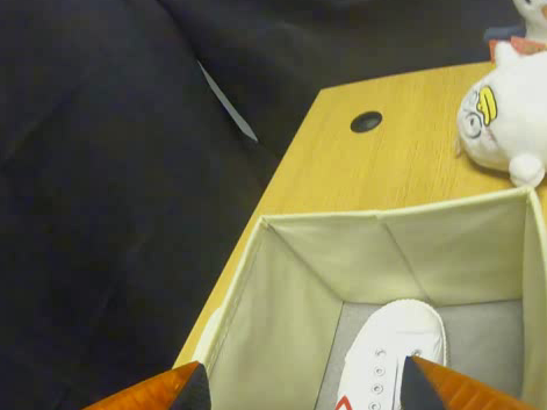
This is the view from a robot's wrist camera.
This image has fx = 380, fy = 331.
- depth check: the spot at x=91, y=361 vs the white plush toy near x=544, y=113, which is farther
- the spot at x=91, y=361
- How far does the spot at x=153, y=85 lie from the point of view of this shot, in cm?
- approximately 82.6cm
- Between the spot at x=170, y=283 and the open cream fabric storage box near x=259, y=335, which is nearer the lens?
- the open cream fabric storage box near x=259, y=335
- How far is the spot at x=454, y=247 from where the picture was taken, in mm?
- approximately 240mm
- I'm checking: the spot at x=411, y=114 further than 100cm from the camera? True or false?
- false
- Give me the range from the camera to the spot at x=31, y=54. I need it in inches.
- approximately 24.0in
